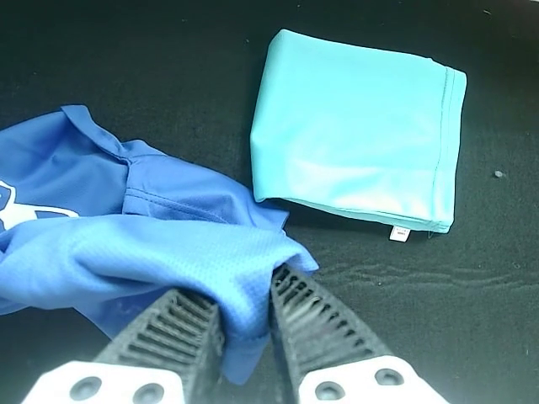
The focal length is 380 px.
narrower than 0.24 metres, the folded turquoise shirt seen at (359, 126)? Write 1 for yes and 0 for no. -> 1
